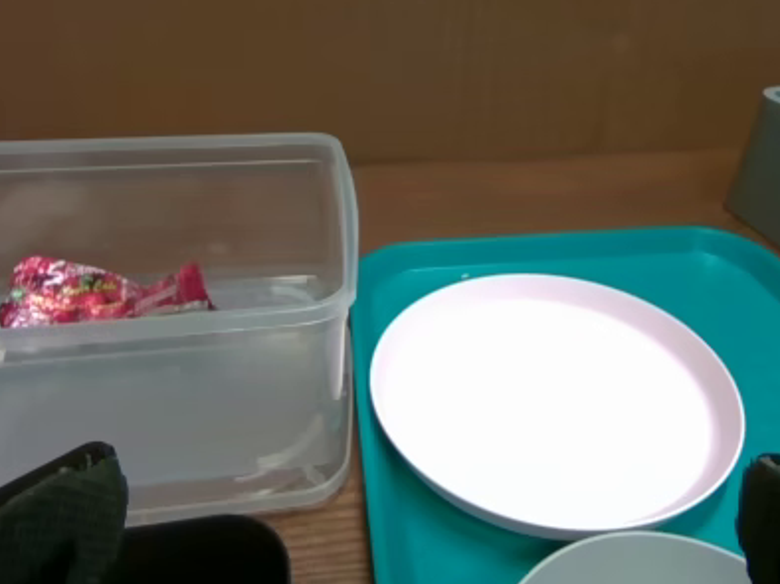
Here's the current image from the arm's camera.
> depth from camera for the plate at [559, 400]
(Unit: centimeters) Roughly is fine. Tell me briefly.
I'd estimate 34 centimeters.
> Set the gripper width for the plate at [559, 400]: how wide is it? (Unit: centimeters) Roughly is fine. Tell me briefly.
Just about 18 centimeters.
